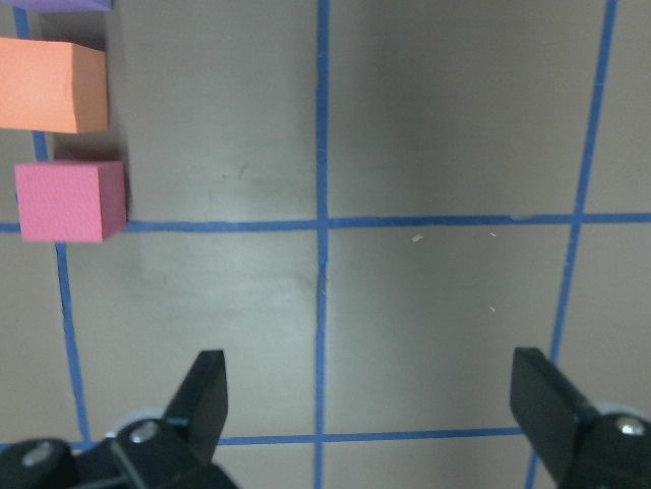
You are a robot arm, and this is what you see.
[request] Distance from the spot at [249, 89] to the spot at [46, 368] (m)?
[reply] 0.334 metres.
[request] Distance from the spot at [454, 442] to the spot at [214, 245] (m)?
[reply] 0.334 metres.
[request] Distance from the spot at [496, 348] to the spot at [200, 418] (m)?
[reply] 0.425 metres.
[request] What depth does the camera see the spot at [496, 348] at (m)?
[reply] 0.487 metres.
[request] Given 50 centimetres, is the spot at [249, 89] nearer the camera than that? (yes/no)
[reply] Yes.
